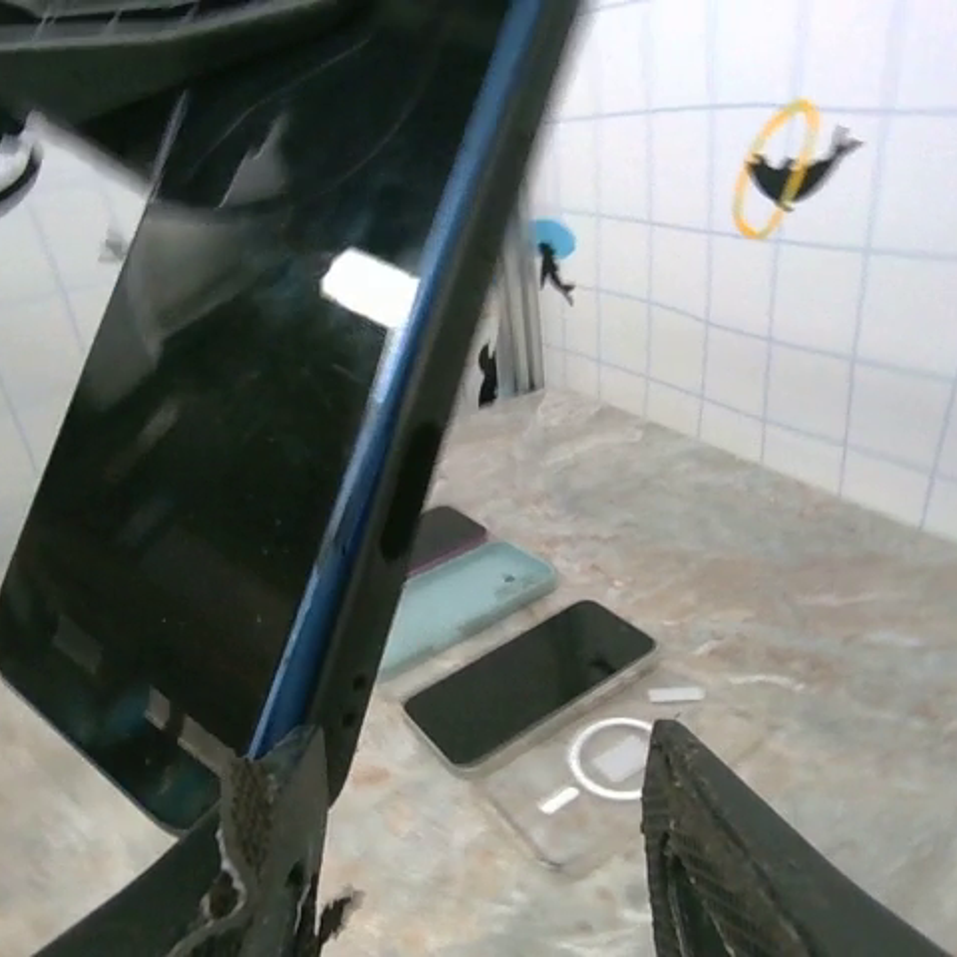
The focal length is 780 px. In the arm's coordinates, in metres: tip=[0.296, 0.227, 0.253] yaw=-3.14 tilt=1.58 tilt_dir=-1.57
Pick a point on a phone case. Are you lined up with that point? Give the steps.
Phone case: at (427, 359)
Where the gripper would land if lowered vertically: below the image
Offset right in the image ≈ -0.002 m
Offset up in the image ≈ 0.021 m
Image right, in the arm's axes = (cos(yaw), sin(yaw)) = (cos(-3.14), sin(-3.14)) = (-1.000, -0.002)
Image up, in the arm's axes = (-sin(yaw), cos(yaw)) = (0.002, -1.000)
Move = offset right · image right + offset up · image up = -0.002 · (-1.000, -0.002) + 0.021 · (0.002, -1.000) = (0.002, -0.021) m
Target = tip + move = (0.296, 0.227) + (0.002, -0.021) = (0.298, 0.206) m
Length of the move = √(0.002² + (-0.021)²) = 0.021 m
Lined up (within 0.02 m)? 0.021 ≥ 0.02, so no
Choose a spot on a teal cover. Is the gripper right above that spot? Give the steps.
Teal cover: at (475, 601)
Where the gripper would land if lowered vertically: below the image
Offset right in the image ≈ -0.036 m
Offset up in the image ≈ 0.378 m
Image right, in the arm's axes = (cos(yaw), sin(yaw)) = (cos(-3.14), sin(-3.14)) = (-1.000, -0.002)
Image up, in the arm's axes = (-sin(yaw), cos(yaw)) = (0.002, -1.000)
Move = offset right · image right + offset up · image up = -0.036 · (-1.000, -0.002) + 0.378 · (0.002, -1.000) = (0.037, -0.378) m
Target = tip + move = (0.296, 0.227) + (0.037, -0.378) = (0.333, -0.151) m
Length of the move = √(0.037² + (-0.378)²) = 0.380 m
Lined up (within 0.02 m)? 0.380 ≥ 0.02, so no
